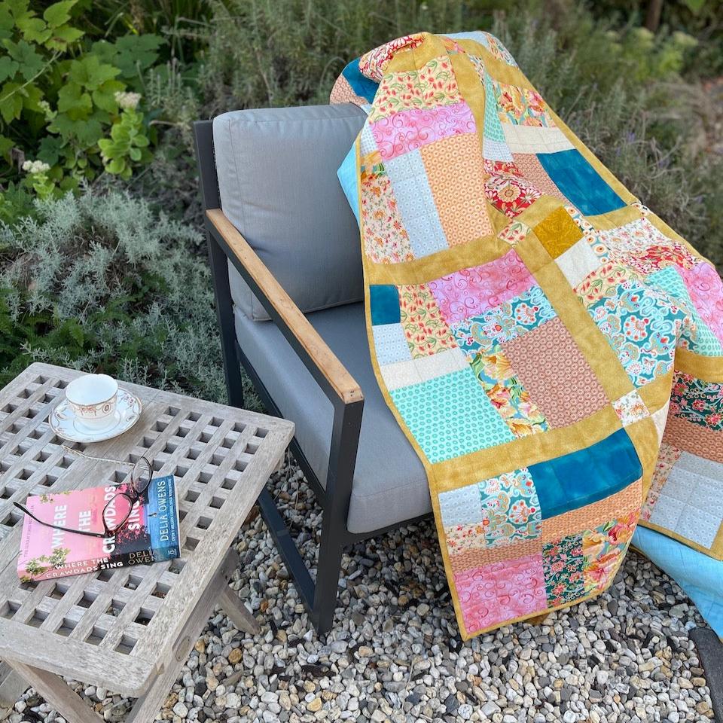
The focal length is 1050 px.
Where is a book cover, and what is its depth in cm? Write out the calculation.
Position in the image: (86, 514)
Edges: (20, 546), (177, 516)
Span in pixels = sqrt((177 - 20)^2 + (546 - 516)^2) = 160 px
Actual span: about 22.0 cm
Depth = focal length * actual span / span in pixels = 1050 * 22.0 / 160 = 144.4 cm
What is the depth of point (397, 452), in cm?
167.0
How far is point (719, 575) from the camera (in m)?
1.888
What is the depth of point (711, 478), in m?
1.921
